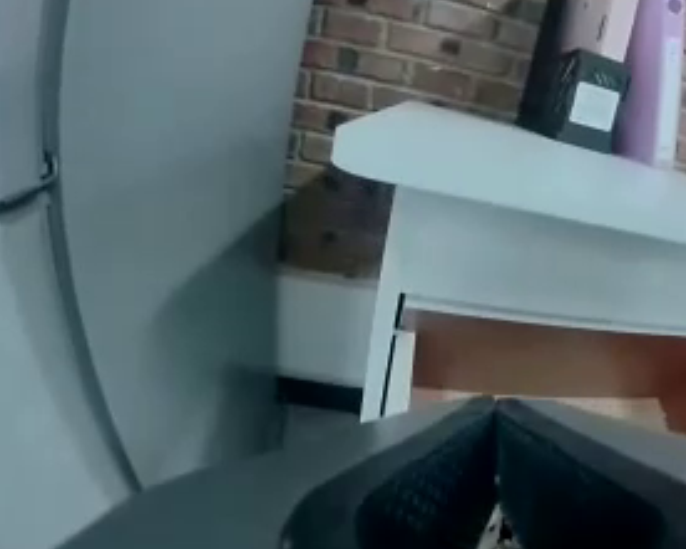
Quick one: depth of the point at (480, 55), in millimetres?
About 611mm.
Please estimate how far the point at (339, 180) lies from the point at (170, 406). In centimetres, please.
About 52.0cm.
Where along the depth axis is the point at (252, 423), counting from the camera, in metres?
About 0.827m.
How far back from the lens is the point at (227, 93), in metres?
About 0.418m.
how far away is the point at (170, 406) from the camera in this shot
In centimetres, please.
About 43.6cm.
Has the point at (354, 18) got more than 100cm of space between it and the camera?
No.
